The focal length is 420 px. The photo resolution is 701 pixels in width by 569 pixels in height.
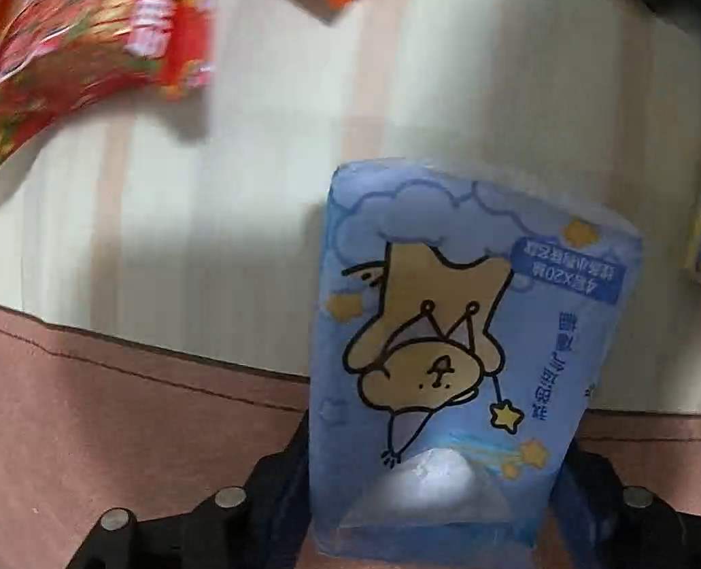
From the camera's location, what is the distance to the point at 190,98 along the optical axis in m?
0.10

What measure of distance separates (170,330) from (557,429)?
0.329 feet

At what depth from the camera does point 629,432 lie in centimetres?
10.1

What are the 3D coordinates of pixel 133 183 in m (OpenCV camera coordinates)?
(-0.062, -0.028, 0.104)

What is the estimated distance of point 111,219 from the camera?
0.348 feet

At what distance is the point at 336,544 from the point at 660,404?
0.10 metres

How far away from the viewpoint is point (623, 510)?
0.06 metres

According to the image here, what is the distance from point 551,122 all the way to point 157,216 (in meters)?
0.10

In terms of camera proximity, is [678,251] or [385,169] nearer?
[385,169]

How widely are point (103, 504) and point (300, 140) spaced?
0.483ft

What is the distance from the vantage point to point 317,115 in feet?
0.32

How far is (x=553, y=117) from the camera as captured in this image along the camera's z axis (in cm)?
9.0

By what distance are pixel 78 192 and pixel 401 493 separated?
12.1 centimetres

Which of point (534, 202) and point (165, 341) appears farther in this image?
point (165, 341)

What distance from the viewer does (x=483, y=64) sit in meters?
0.09

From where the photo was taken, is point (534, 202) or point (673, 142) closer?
point (534, 202)

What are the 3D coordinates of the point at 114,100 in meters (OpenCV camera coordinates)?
(-0.072, -0.053, 0.101)

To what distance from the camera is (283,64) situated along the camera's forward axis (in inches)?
3.73

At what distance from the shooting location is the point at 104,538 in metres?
0.06

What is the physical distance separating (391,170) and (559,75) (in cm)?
6.2

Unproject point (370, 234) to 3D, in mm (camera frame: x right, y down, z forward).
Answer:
(3, -8, 67)
